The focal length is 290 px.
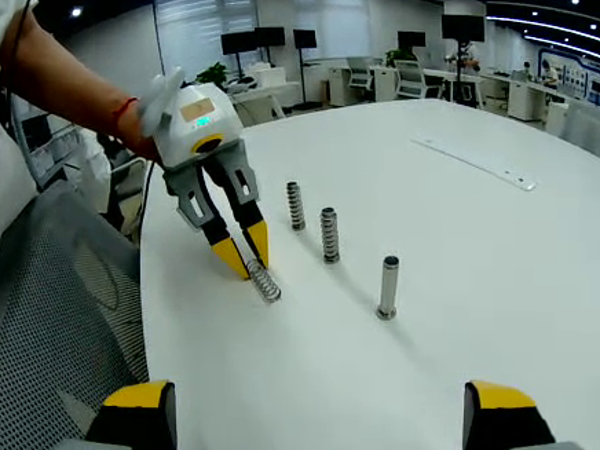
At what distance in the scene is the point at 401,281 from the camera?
0.26m

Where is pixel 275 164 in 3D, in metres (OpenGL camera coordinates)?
(-0.048, 0.119, -0.559)

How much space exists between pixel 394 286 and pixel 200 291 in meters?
0.19

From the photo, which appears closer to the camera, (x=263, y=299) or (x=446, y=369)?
(x=446, y=369)

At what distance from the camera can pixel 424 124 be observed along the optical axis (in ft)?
2.40

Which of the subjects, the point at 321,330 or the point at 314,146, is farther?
the point at 314,146

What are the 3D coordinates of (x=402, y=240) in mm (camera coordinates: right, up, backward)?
(114, -16, -310)

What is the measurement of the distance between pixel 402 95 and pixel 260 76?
2083mm

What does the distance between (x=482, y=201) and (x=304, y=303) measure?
301mm

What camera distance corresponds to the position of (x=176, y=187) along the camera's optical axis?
25.8cm

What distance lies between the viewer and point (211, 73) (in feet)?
9.21

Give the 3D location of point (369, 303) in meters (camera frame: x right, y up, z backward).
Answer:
(0.060, -0.068, -0.240)

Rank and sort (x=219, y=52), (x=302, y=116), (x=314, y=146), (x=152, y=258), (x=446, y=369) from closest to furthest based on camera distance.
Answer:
1. (x=446, y=369)
2. (x=152, y=258)
3. (x=314, y=146)
4. (x=302, y=116)
5. (x=219, y=52)

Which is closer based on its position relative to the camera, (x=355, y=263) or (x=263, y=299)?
(x=263, y=299)

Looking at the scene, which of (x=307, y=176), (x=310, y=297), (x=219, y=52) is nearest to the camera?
(x=310, y=297)

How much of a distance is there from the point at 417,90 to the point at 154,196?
11.841 feet

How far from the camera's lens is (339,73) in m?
4.33

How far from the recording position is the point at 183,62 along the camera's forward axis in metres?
3.80

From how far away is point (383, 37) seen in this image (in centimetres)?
471.5

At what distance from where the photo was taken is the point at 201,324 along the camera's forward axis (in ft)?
0.80

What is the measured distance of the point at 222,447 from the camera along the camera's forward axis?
14.6cm

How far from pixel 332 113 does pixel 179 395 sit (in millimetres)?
923

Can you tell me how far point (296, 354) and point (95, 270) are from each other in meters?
0.27
